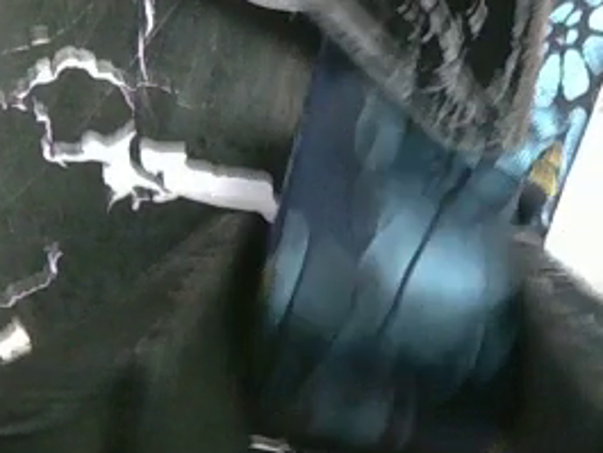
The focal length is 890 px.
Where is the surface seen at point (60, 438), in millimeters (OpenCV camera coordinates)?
(-17, 15, 68)

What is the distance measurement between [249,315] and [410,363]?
0.029 metres

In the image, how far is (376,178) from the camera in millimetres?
125

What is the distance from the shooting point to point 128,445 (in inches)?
3.33

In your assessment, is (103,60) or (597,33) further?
(103,60)

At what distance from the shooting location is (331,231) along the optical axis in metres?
0.127

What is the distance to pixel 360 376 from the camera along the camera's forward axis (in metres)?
0.130

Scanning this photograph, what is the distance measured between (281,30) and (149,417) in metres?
0.085

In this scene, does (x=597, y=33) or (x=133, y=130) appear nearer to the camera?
(x=597, y=33)

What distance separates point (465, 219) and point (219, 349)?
0.124ft

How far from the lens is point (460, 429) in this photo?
131 millimetres

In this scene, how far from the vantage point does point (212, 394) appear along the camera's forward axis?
0.119 m

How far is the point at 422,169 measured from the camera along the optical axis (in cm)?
12.4

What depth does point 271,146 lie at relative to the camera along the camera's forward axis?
15.7 centimetres

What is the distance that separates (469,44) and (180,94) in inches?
2.51

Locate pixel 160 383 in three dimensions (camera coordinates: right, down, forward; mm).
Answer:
(-14, 16, 94)

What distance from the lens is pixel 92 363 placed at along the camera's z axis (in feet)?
0.295

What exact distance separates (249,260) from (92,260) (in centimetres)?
3.3

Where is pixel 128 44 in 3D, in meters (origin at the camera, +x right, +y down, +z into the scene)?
(-0.031, -0.033, 0.159)
